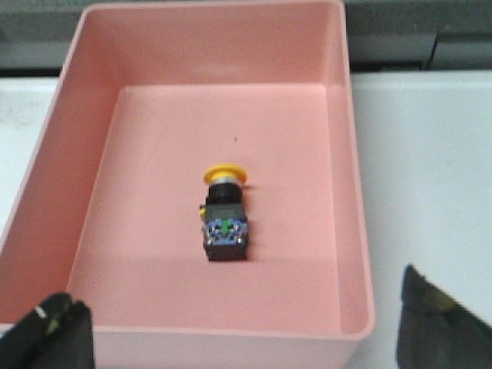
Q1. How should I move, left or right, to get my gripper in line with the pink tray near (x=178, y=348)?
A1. left

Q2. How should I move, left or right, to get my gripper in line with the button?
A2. left

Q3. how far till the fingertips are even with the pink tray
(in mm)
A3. 191 millimeters

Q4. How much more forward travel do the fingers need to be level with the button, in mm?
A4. 308 millimeters

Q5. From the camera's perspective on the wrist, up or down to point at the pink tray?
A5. down

